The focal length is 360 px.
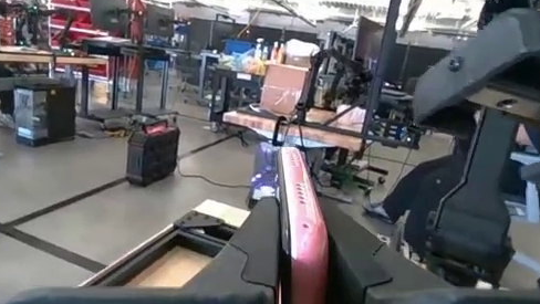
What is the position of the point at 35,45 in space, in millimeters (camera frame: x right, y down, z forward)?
(-2063, -936, 3062)

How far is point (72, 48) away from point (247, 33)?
6.936 feet

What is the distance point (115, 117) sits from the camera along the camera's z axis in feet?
12.38

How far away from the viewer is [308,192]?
9.6cm

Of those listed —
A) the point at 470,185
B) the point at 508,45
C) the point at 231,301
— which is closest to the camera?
the point at 231,301

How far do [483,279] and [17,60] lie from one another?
10.313 ft

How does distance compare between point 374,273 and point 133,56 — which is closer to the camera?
point 374,273

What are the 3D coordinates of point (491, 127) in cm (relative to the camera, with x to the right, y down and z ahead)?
(23.4, -2.6, 38.3)

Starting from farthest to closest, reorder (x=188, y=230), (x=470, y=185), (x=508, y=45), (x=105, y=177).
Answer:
(x=105, y=177) > (x=188, y=230) > (x=470, y=185) > (x=508, y=45)

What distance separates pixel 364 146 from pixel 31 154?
2550 mm

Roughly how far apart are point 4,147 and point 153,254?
120.94 inches

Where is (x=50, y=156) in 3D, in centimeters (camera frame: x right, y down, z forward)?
(-175.6, 3.6, 278.8)

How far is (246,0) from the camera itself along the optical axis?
4552 millimetres

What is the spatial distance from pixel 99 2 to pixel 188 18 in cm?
120.9

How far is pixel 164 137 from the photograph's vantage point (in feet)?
8.88

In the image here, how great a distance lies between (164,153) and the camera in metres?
2.73

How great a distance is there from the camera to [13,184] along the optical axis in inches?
87.80

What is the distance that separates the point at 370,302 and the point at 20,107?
3504 millimetres

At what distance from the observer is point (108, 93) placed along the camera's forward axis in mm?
4096

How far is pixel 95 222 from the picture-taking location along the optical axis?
195.8 cm

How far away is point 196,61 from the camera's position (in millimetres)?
4649

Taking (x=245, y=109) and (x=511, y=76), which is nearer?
(x=511, y=76)

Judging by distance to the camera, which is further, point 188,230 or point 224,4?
point 224,4
